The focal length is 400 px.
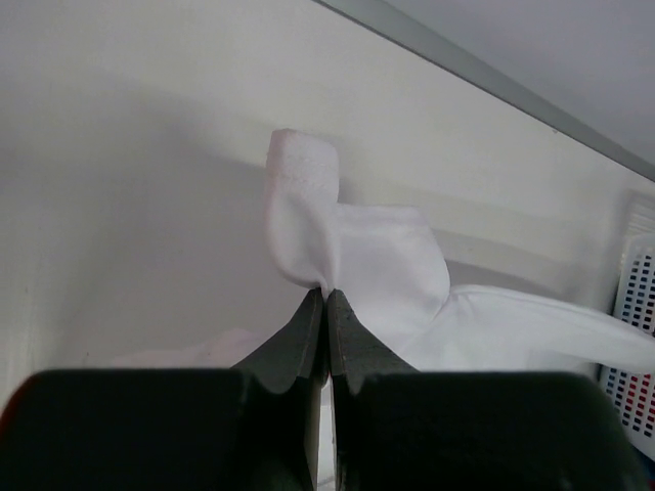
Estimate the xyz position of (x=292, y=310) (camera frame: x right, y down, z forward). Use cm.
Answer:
(-2.5, 3.9, 26.6)

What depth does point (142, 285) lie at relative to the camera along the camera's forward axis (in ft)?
0.699

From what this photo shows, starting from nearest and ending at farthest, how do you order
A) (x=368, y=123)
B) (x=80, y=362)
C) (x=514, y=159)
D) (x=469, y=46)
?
1. (x=80, y=362)
2. (x=368, y=123)
3. (x=469, y=46)
4. (x=514, y=159)

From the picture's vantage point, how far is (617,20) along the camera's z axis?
10.61 inches

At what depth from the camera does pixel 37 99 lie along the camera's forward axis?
177 millimetres

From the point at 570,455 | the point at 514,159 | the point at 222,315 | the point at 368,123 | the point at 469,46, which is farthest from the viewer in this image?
the point at 514,159

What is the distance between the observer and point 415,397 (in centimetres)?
3.3

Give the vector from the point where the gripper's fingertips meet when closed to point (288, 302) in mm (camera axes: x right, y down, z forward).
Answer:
(-26, 16, 114)

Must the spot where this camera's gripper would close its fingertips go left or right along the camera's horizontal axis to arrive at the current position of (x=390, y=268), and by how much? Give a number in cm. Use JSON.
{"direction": "right", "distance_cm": 3.0}

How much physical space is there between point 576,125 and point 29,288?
0.518m

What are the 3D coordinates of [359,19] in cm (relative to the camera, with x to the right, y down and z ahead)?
(2.0, -15.4, 26.5)

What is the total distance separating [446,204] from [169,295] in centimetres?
22.9

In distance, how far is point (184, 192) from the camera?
218 millimetres

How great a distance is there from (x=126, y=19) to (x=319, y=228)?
0.148 m

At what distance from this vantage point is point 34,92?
0.176 metres

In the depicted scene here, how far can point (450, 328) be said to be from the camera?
0.336 meters

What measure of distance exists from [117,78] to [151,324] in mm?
127

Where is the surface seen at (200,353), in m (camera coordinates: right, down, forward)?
(-0.076, 0.060, 0.235)

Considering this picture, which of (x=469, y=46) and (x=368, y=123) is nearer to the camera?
(x=368, y=123)

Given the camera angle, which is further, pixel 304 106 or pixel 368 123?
pixel 368 123

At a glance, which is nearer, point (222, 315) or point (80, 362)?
point (80, 362)

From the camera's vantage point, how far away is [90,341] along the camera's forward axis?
0.203 metres

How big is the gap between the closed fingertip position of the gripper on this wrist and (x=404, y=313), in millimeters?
63

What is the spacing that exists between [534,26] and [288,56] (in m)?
0.180

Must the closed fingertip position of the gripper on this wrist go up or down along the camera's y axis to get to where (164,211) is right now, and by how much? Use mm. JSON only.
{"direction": "up", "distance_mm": 39}

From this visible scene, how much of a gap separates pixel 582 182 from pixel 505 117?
0.174 meters

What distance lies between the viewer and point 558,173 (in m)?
0.432
